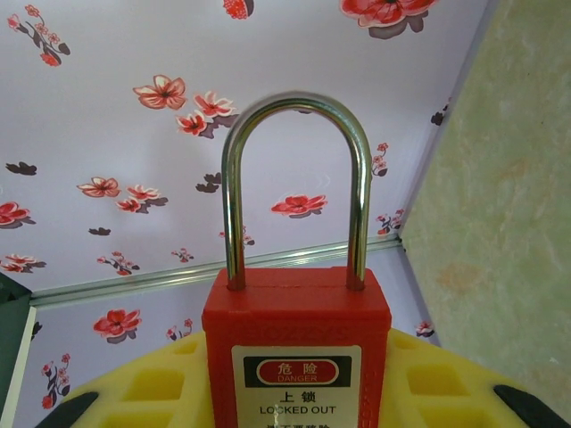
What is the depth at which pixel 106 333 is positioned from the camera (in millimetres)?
846

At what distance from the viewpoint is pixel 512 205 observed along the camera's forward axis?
0.420 m

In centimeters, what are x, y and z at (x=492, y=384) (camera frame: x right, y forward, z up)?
(3.8, 6.4, -3.2)

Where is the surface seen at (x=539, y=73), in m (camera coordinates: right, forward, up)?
(0.256, 0.350, 0.144)

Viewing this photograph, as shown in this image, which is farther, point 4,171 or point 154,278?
point 154,278

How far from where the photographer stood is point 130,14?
0.387m

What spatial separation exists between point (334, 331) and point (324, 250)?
0.850 metres

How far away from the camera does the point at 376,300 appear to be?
7.5cm

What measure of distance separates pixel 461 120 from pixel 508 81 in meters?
0.107

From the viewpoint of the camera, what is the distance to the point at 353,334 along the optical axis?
7.1cm

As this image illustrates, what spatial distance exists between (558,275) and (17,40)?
0.654 m

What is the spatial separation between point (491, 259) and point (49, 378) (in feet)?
3.128

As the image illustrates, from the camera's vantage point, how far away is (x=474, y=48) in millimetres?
460

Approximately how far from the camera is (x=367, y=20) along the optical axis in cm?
43.0

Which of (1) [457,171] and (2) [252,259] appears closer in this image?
(1) [457,171]

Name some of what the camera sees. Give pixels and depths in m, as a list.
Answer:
- padlock (296,320): 0.071 m

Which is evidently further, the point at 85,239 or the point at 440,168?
the point at 85,239

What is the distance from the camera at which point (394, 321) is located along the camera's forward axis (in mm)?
824
